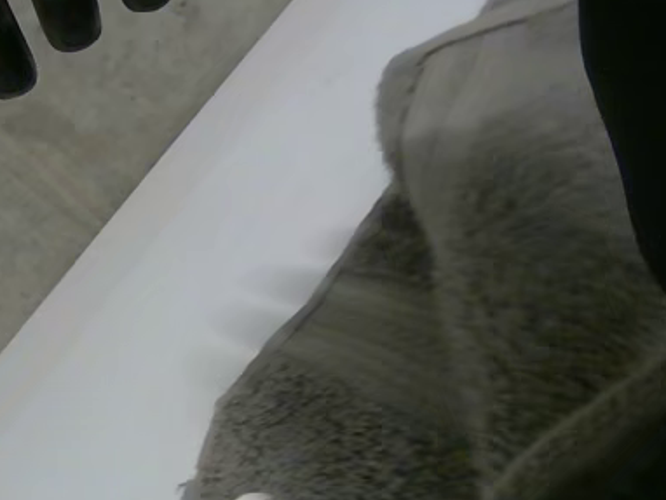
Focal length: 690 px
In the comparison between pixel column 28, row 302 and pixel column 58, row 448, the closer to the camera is pixel column 58, row 448.
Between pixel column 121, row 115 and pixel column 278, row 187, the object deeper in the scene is pixel column 121, row 115.
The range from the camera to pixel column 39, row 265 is 575 millimetres.
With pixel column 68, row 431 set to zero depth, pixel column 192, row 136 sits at 247 millimetres.
